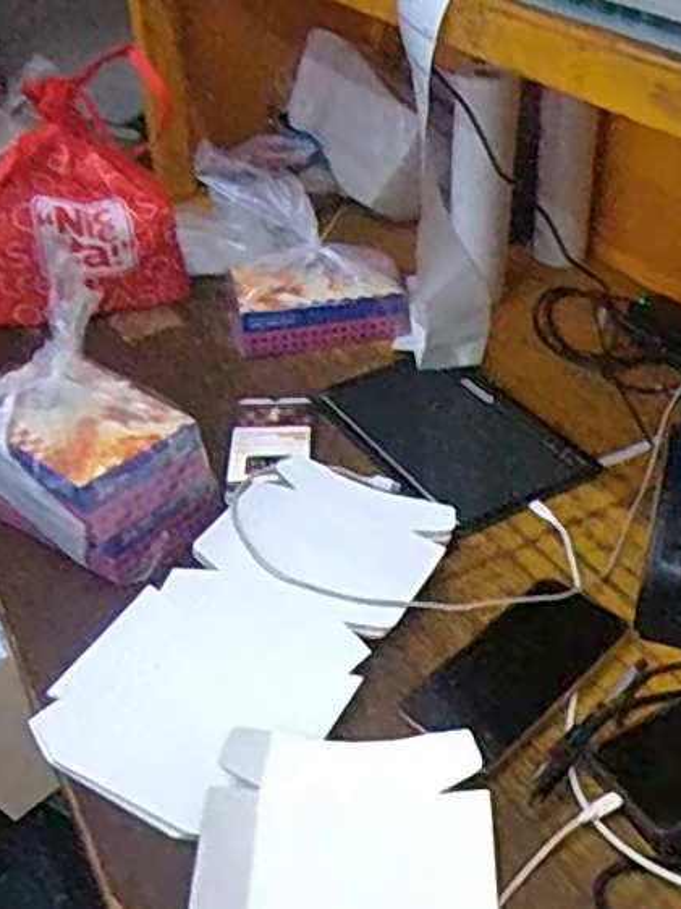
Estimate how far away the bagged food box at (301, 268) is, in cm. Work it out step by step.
Edges: (194, 154), (402, 334)
Actual size ≈ 30.2 cm
Size in pixels = sqrt((402 - 194)^2 + (334 - 154)^2) = 275 px
Focal length ≈ 960 px
Distance = focal length * actual size / size in pixels = 960 * 30.2 / 275 = 105.4 cm
